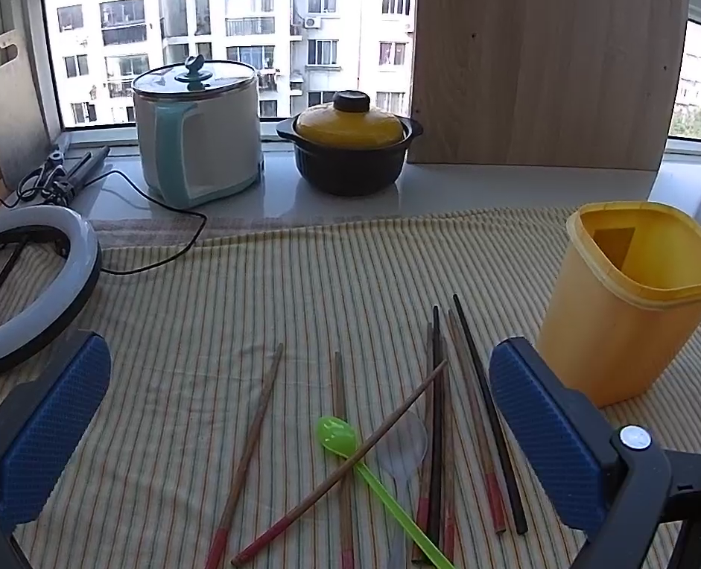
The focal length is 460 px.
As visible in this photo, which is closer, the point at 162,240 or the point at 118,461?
the point at 118,461

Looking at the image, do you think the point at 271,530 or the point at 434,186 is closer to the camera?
the point at 271,530

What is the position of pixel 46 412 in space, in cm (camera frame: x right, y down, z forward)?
(-5.7, 2.8, 7.3)

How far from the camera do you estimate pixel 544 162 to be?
71.5cm

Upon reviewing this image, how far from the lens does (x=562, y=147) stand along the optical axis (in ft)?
2.300

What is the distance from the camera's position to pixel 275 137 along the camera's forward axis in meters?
0.705

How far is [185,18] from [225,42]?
77mm

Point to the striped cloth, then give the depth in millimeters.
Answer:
(219, 304), 420 millimeters

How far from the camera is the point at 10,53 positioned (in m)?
0.486

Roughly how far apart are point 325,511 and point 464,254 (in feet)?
1.059

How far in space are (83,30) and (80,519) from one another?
2.333 ft

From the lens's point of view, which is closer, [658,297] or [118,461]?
[658,297]

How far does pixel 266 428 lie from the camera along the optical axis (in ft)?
1.069

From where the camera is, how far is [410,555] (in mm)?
258

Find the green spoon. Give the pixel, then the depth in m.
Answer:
[398,513], 0.271 m

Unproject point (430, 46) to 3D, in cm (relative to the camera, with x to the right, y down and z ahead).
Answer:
(12.1, -33.0, 58.1)

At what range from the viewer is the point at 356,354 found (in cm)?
39.0

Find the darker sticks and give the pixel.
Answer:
(495,426)

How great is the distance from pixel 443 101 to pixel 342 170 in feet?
0.682

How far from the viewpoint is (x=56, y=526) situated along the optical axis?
0.232m
